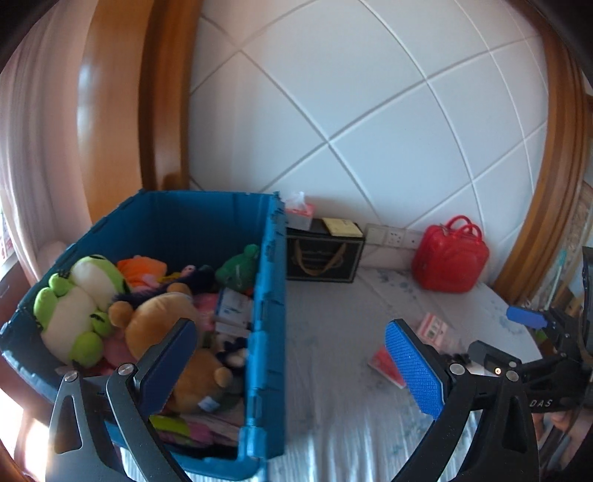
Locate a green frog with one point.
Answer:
(78, 293)

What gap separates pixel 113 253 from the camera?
40.2 centimetres

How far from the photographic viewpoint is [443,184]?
685mm

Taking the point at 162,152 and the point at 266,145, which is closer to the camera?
the point at 162,152

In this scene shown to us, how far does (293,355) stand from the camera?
0.518 meters

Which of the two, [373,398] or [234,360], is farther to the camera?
[373,398]

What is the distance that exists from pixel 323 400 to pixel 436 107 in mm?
917

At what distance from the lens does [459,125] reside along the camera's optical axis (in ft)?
1.822

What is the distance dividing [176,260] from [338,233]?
1.648 ft

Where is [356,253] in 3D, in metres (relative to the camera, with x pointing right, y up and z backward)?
(0.205, -0.001, -0.705)

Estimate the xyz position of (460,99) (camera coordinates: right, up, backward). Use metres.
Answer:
(0.593, 0.541, -0.499)

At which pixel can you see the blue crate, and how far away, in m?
[267, 297], 0.259 m

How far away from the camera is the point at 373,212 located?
2.495 feet

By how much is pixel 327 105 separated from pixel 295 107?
0.307 feet

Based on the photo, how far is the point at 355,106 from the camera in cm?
57.1

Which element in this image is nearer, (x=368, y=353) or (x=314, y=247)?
(x=368, y=353)

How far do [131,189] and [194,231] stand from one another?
258mm

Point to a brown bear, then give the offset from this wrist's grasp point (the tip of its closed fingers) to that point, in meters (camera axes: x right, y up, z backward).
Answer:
[156, 323], offset (-0.182, -0.060, -0.127)

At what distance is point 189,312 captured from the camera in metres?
0.302

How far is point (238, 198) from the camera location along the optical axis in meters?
0.572
